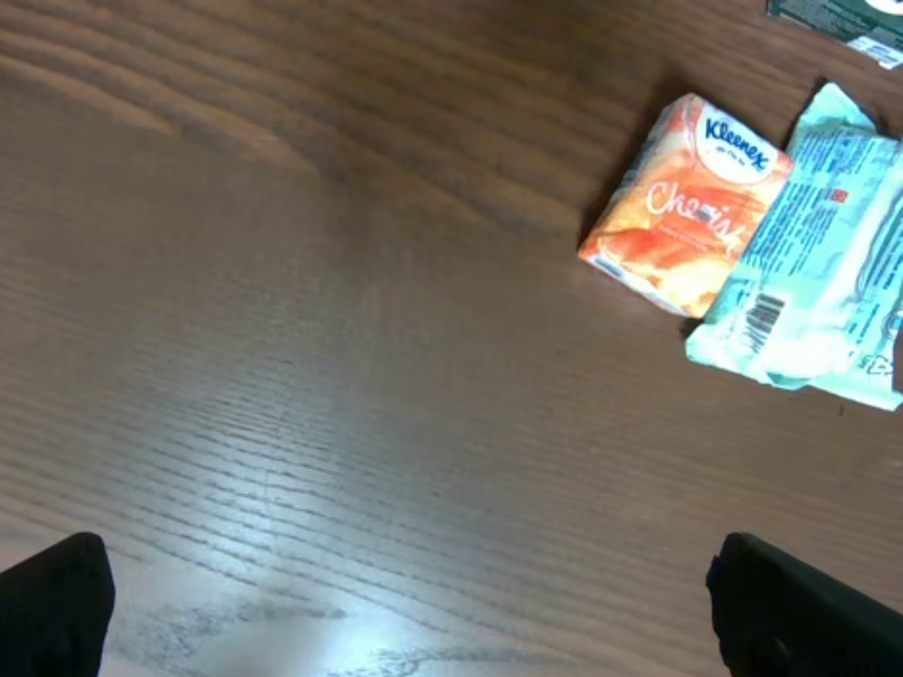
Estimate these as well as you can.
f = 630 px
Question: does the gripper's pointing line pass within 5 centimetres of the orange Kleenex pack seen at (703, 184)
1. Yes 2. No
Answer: 2

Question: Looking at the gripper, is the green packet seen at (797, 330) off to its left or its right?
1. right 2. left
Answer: 1

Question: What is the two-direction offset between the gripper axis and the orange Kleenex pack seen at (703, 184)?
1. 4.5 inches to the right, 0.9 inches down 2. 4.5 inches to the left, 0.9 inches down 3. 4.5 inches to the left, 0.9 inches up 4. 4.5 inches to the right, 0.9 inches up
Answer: 4

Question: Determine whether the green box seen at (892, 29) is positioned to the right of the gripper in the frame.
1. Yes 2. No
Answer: 1

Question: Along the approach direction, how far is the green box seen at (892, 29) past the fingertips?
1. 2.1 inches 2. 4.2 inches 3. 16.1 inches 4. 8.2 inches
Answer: 4

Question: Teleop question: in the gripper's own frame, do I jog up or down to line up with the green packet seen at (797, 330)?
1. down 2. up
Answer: 1

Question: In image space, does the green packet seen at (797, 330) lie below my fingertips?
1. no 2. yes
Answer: 1

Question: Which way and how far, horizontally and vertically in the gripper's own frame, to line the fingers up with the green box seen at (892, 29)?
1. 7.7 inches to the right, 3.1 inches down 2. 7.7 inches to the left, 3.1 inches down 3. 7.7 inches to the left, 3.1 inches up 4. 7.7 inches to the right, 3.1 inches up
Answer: 4

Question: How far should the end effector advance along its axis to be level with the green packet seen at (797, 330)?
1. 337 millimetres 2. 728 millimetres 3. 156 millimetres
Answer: 3

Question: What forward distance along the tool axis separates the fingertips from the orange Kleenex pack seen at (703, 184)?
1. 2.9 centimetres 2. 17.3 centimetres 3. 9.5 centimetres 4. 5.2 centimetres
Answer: 2

